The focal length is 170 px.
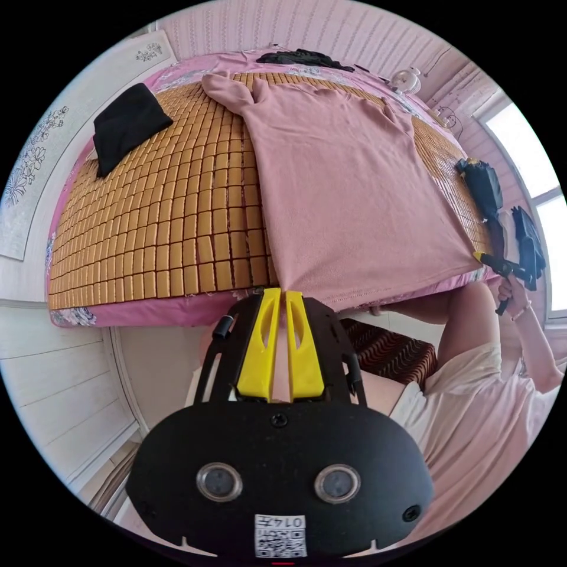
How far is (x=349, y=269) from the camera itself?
29.9cm

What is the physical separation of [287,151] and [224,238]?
0.258 meters

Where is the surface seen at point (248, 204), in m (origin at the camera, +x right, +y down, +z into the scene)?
(-0.071, -0.164, 0.294)

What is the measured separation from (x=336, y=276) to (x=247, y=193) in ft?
0.782

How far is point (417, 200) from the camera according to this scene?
1.166 ft

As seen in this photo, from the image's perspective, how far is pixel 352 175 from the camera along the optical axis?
0.327 meters

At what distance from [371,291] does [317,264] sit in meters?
0.129

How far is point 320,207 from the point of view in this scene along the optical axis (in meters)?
0.308

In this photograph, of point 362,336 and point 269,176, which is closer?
point 269,176

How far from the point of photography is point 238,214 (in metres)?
0.289

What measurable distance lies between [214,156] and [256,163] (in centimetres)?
10.8

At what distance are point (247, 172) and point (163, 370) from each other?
1216mm

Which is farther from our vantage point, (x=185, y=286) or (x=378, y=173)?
(x=378, y=173)

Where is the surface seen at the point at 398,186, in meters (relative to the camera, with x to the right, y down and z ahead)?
(0.317, -0.286, 0.347)

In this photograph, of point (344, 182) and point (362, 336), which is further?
point (362, 336)

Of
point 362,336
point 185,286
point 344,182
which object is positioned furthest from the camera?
point 362,336

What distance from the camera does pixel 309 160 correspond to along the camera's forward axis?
31.5cm

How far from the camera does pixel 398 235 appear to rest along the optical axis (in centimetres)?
32.9

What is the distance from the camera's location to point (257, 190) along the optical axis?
299 millimetres

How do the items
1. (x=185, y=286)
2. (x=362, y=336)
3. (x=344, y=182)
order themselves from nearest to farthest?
(x=185, y=286), (x=344, y=182), (x=362, y=336)

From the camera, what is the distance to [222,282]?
0.276m

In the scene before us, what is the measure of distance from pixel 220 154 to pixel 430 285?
631 millimetres

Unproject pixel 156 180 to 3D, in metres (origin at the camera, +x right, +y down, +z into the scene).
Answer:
(-0.307, -0.261, 0.274)
